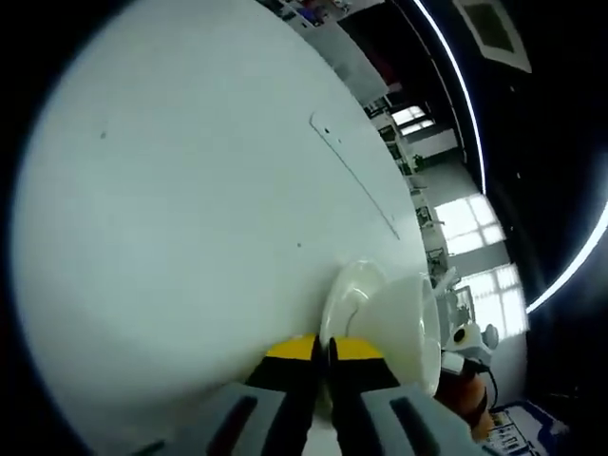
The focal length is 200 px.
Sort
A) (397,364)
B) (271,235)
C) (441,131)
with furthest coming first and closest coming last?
(441,131) > (271,235) > (397,364)

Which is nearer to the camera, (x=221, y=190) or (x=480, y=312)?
(x=221, y=190)

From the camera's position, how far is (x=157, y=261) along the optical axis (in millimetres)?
71

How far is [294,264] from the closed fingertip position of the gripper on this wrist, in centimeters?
4.4

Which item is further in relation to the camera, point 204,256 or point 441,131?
point 441,131

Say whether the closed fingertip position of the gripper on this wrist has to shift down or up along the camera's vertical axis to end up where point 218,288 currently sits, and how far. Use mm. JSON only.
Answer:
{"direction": "up", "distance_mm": 28}

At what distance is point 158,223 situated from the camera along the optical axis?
0.245 feet

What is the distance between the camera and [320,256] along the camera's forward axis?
0.570 ft

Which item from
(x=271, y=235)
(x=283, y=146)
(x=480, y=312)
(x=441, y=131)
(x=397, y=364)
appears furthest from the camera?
(x=441, y=131)

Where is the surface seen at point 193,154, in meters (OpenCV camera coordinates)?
(-0.076, -0.056, 0.097)

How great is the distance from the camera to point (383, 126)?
14.698ft

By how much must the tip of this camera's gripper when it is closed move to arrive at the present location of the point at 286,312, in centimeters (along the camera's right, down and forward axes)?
(-1.8, -0.6, 0.3)

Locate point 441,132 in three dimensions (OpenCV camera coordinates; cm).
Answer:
(371.6, -338.1, 448.5)

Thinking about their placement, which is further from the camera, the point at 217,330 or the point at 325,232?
the point at 325,232

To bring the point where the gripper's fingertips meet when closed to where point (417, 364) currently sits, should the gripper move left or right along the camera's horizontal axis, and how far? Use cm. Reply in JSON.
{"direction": "right", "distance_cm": 6.1}

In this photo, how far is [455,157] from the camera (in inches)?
189.00

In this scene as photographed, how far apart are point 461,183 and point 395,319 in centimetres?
631.6

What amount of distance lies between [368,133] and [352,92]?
0.431 m

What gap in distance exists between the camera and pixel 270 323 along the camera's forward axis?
114 mm

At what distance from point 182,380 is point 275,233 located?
4.32 inches

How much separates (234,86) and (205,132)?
8.0cm

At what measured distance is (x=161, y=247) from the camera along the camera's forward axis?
74 mm

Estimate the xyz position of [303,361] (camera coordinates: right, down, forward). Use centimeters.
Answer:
(-0.6, 5.3, 8.1)

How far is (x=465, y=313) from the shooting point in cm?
143.5

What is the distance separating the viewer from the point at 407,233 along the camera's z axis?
54.4 cm

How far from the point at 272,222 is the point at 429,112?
672.5cm

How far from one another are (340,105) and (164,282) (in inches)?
19.79
